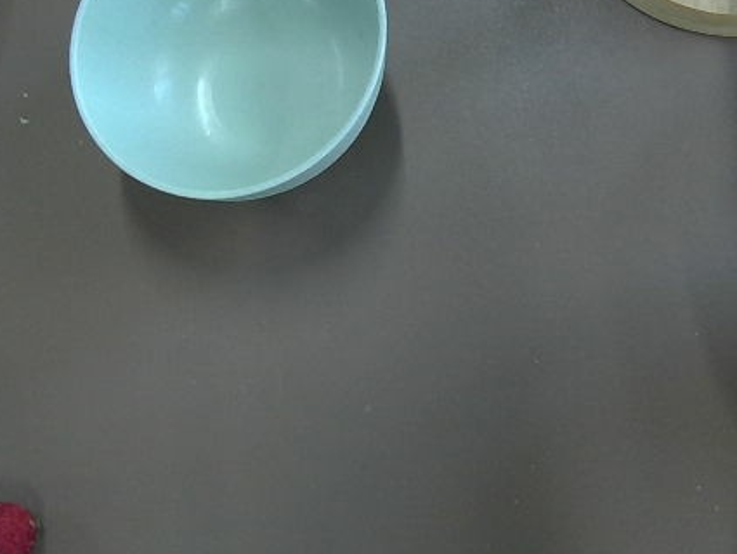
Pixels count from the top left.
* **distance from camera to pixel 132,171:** 13.0 inches
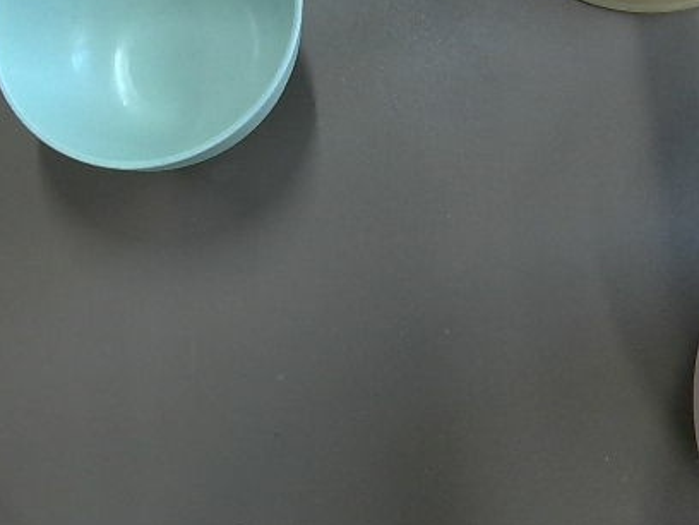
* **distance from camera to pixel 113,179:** 14.8 inches
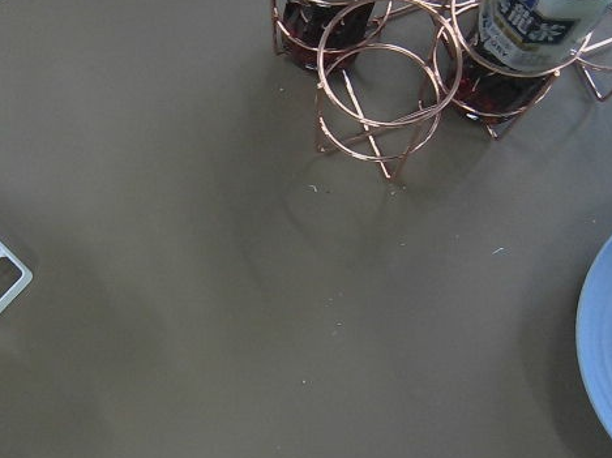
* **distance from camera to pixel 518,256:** 18.1 inches
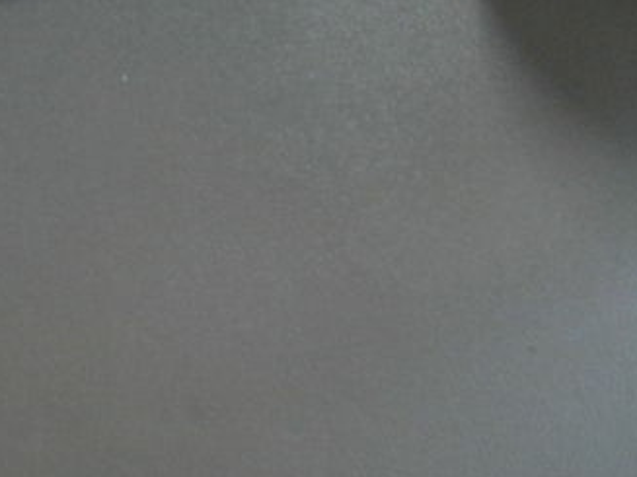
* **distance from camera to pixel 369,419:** 6.8 inches
